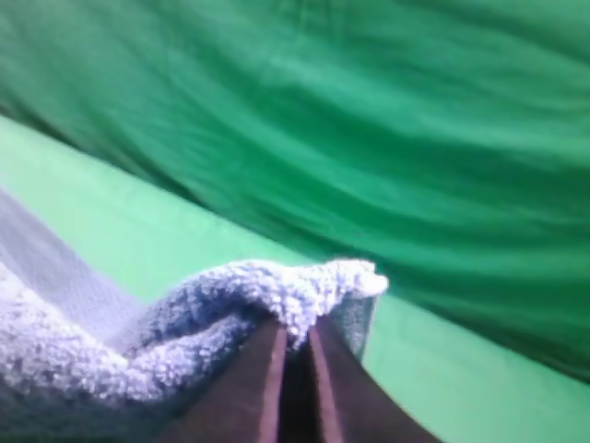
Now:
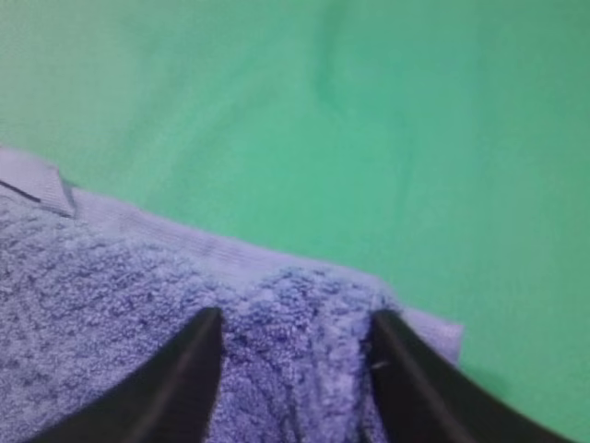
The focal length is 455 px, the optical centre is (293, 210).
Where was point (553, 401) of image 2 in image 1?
out of view
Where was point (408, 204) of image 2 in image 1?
out of view
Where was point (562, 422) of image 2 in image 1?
out of view
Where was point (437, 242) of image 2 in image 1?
out of view
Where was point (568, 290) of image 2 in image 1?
out of view
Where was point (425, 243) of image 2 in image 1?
out of view
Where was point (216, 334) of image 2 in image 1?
on the gripper
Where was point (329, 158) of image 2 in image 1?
out of view
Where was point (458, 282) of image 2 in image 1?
out of view
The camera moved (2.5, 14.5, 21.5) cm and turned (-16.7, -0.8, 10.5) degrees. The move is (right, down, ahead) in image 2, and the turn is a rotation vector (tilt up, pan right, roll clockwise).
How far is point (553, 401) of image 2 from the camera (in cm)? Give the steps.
Match in image 1: out of view, so can't triangulate
Estimated depth ≈ 16.9 cm
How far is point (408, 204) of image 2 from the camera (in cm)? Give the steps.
Match in image 1: out of view, so can't triangulate
Estimated depth ≈ 19.8 cm
